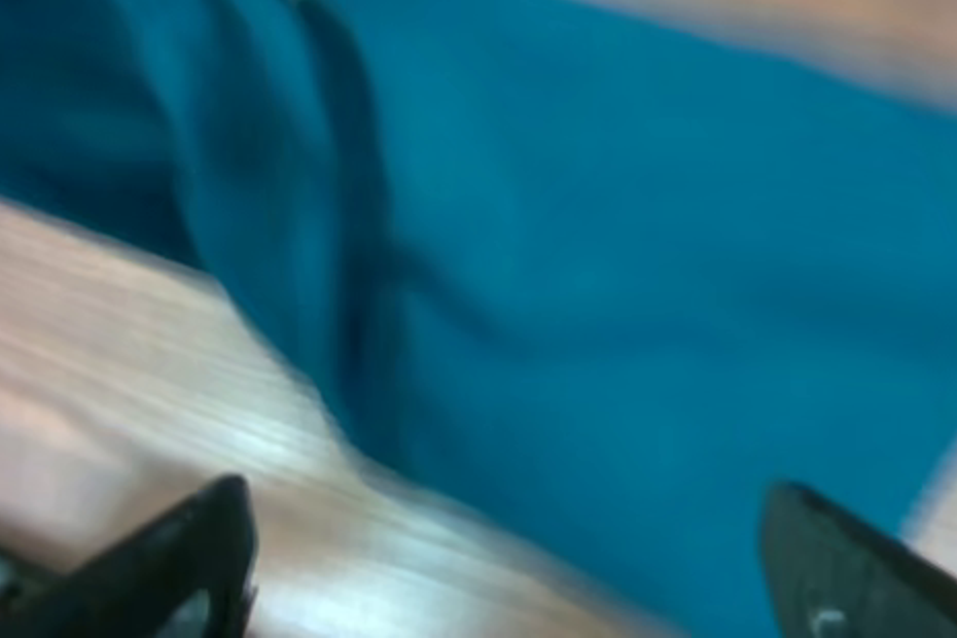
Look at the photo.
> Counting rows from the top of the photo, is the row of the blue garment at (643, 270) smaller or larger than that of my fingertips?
Smaller.
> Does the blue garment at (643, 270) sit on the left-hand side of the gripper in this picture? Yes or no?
No.
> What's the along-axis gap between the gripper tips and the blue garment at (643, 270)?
About 23.2 centimetres.
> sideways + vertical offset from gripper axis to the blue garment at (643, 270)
6.0 centimetres right / 7.0 centimetres down.
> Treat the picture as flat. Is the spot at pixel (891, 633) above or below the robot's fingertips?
Below.
